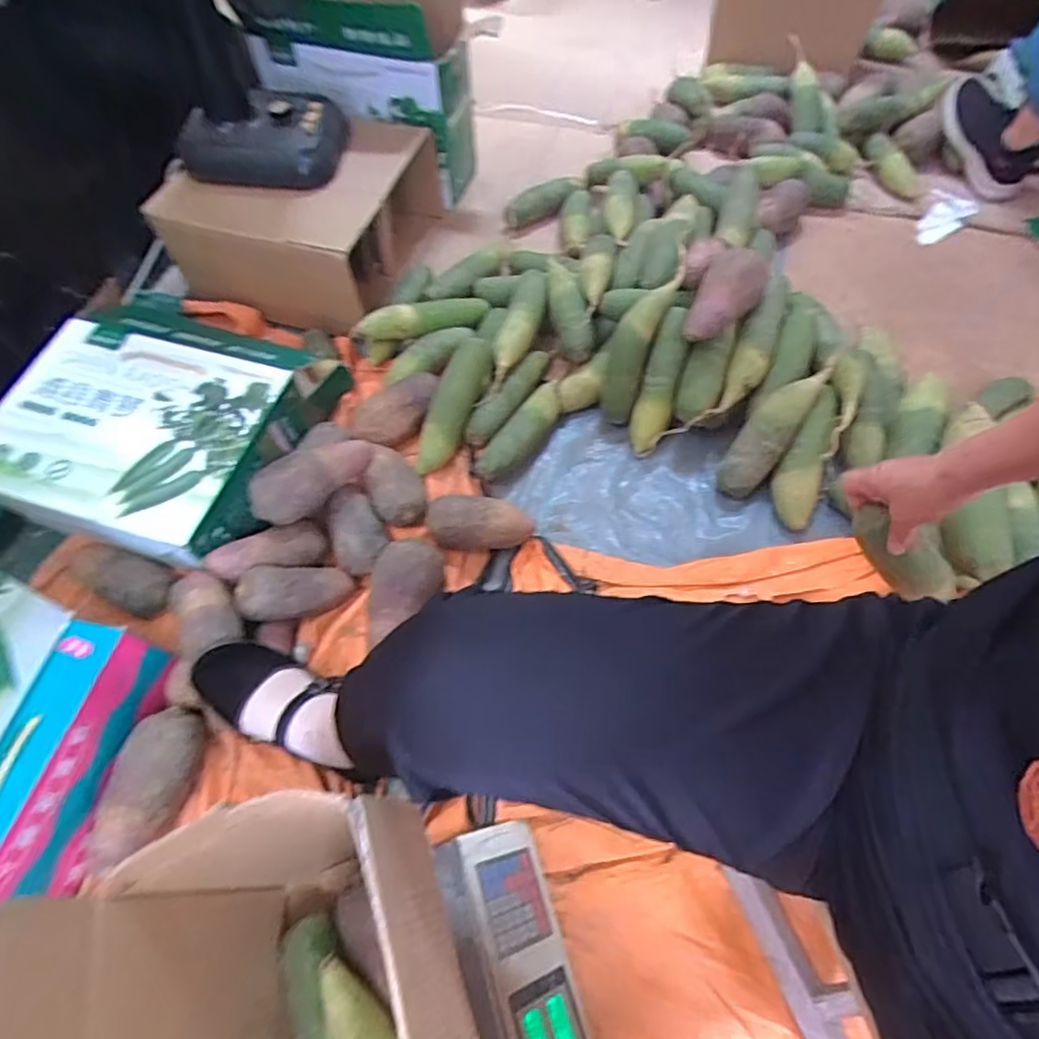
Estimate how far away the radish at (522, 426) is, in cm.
88.4
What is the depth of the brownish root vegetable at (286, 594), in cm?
73.0
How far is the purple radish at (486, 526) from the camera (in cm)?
79.2
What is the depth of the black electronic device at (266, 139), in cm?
95.4
